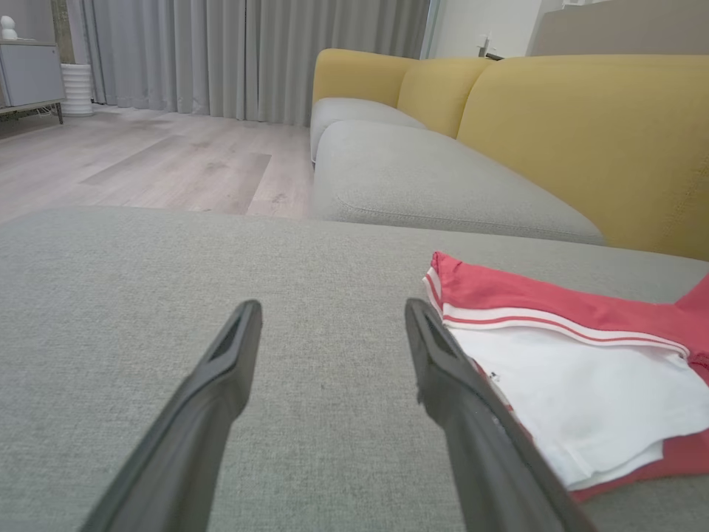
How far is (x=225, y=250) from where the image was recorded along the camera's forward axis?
0.325 meters

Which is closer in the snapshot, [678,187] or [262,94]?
[678,187]

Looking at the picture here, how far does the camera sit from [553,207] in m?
0.733

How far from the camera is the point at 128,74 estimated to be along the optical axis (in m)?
3.108

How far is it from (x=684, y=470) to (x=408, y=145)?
0.965 m

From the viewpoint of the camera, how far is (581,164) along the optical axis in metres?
0.882

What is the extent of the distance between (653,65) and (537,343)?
2.854ft

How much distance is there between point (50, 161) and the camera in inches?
63.58

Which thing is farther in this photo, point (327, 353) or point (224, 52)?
point (224, 52)

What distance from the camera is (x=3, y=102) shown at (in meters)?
1.815

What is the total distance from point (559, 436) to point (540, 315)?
0.095 m

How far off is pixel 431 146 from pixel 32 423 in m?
1.085

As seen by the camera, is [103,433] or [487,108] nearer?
[103,433]

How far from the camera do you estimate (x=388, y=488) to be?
16.0 cm

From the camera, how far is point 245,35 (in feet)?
10.185

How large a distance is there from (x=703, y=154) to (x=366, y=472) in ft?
2.636

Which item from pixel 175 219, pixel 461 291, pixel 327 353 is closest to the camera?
pixel 327 353

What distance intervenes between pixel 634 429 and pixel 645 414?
0.050 feet

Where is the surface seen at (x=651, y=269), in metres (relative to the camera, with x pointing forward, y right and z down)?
(0.441, 0.353, 0.004)

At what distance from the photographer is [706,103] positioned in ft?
2.064

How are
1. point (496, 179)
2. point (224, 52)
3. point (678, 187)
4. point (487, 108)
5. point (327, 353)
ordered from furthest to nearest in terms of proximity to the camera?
point (224, 52) > point (487, 108) > point (496, 179) > point (678, 187) > point (327, 353)

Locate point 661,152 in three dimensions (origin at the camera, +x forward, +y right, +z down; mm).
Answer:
(692, 570, -211)

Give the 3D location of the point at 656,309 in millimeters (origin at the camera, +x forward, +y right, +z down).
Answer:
(305, 251, 36)
